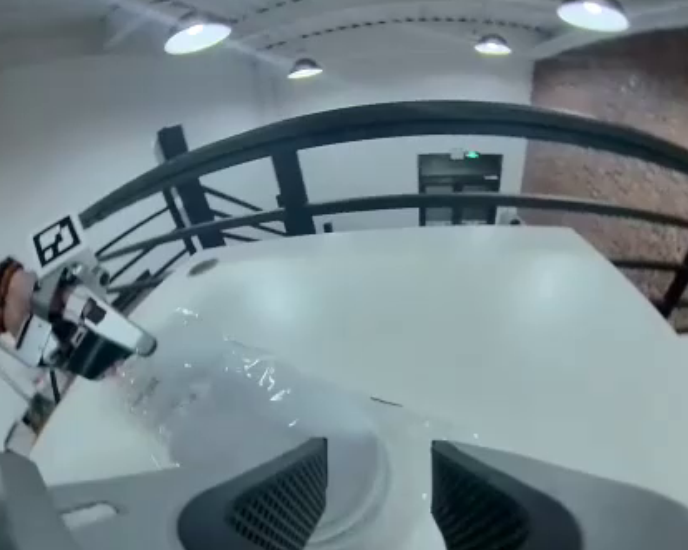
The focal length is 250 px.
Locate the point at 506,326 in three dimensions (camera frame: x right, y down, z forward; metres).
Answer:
(0.158, 0.047, 0.212)

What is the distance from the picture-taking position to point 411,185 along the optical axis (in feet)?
16.68

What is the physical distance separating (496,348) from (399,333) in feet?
0.30

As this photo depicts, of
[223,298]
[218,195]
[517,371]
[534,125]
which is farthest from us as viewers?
[218,195]

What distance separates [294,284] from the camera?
1.159 ft

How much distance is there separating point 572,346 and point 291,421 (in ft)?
0.85

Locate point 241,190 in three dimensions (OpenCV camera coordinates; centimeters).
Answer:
(-176.1, -147.9, 425.7)

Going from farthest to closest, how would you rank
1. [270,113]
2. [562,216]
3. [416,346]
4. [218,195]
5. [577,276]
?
1. [270,113]
2. [562,216]
3. [218,195]
4. [577,276]
5. [416,346]

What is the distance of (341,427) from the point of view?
16.2 cm

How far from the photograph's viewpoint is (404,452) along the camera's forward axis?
13.6 cm

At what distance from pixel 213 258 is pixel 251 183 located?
447.5 cm

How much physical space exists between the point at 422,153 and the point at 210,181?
4022 millimetres

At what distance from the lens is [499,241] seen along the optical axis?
0.36m

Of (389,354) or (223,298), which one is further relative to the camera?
(223,298)

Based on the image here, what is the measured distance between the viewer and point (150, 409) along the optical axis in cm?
20.9

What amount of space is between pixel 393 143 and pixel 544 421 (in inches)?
215.70

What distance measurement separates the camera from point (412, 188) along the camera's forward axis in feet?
16.72

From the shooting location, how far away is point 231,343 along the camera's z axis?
0.890 ft

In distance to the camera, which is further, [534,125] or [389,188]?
[389,188]

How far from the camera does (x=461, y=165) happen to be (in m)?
4.93

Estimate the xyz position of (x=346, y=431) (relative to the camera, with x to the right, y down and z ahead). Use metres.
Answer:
(0.000, 0.111, 0.159)

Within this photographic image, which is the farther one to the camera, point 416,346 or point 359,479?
point 416,346

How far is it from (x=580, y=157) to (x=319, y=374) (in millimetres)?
4736
